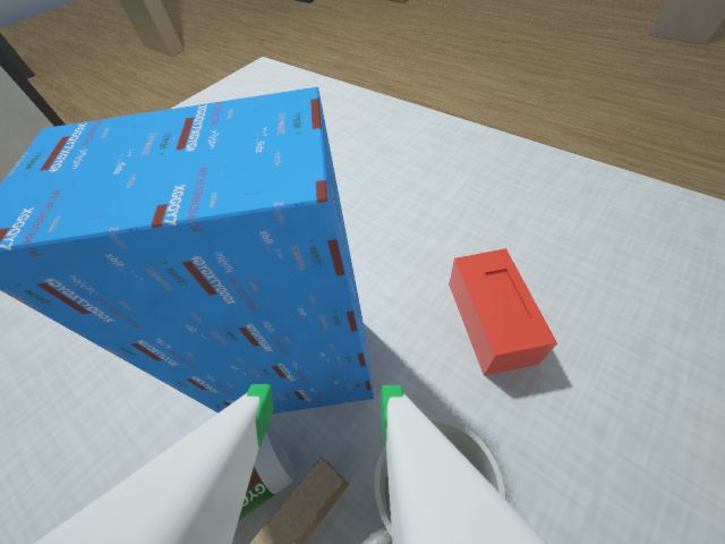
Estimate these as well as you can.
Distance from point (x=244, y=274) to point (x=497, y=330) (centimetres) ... 20.8
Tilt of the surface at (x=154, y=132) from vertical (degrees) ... 90
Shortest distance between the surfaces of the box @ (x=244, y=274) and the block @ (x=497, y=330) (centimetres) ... 9.2
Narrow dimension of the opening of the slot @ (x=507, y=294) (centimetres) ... 2.0
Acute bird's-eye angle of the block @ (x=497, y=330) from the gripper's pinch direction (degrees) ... 80
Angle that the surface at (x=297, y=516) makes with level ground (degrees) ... 0
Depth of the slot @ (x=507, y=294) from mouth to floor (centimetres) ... 0.3
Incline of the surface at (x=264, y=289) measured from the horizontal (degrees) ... 90
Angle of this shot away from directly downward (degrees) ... 36
